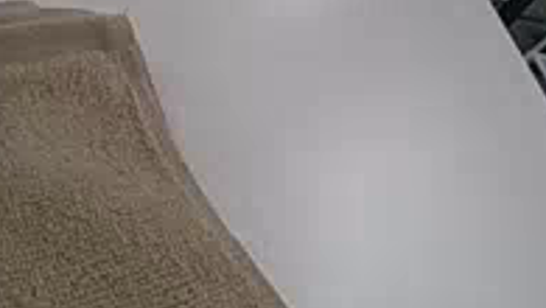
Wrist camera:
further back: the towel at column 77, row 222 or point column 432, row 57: point column 432, row 57
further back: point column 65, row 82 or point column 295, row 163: point column 295, row 163
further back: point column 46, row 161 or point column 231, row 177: point column 231, row 177
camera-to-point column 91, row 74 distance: 24.5 cm
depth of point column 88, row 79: 24.2 cm
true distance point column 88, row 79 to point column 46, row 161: 4.4 cm
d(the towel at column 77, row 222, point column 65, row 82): 6.4 cm
